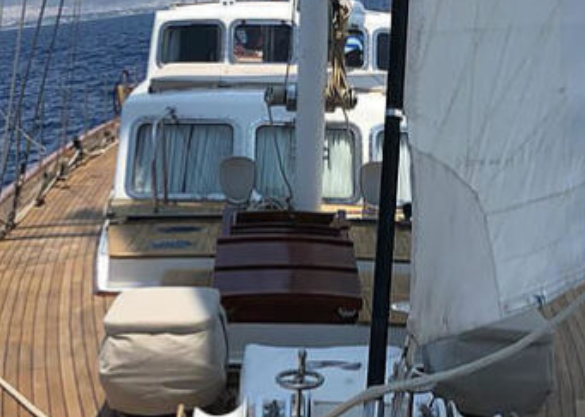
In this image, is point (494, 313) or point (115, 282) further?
point (115, 282)

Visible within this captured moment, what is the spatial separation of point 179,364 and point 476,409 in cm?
131

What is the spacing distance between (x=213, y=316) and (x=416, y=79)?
8.64 feet

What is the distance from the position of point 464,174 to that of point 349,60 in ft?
26.6

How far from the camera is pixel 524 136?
91.5 inches

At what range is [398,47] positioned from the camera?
3.21m

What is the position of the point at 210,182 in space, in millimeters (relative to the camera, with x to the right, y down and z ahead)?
(-587, -183, 8197)

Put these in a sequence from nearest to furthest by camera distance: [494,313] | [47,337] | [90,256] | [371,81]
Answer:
[494,313] < [47,337] < [90,256] < [371,81]

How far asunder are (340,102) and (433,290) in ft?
14.6

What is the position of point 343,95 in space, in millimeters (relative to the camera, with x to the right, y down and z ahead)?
(314, -684, 6824)

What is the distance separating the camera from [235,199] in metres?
7.52

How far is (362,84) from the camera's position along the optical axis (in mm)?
9777

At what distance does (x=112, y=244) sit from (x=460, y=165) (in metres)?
5.04

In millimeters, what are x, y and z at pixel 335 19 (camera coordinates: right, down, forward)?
(266, -1152, 6915)

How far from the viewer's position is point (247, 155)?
8.26m

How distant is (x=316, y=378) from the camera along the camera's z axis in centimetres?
390

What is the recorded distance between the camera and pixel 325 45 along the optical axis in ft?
20.7

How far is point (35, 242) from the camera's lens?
8.45m

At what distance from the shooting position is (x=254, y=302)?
562 cm

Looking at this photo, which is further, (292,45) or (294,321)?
(292,45)

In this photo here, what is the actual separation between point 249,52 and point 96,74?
3223cm

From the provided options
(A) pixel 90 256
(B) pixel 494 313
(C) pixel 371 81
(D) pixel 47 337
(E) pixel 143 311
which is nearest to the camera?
(B) pixel 494 313

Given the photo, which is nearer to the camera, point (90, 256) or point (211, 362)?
point (211, 362)
